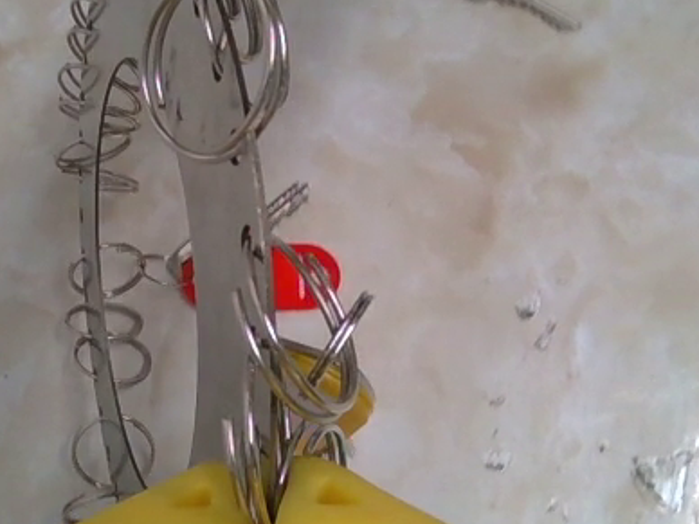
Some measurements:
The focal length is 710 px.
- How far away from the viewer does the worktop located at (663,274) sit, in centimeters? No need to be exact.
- About 23 cm.
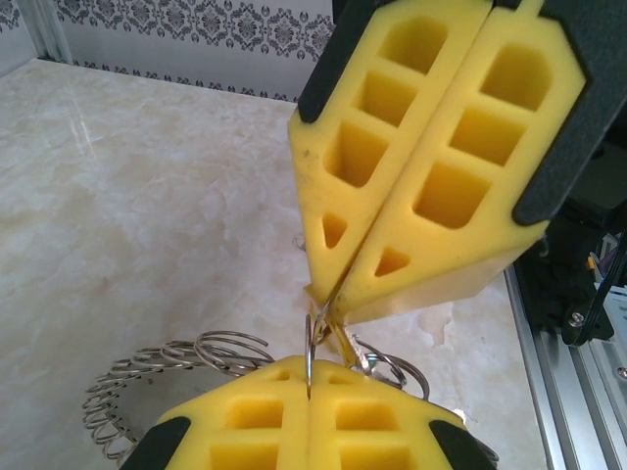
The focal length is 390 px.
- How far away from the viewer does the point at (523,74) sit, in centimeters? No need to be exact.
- About 7 cm.
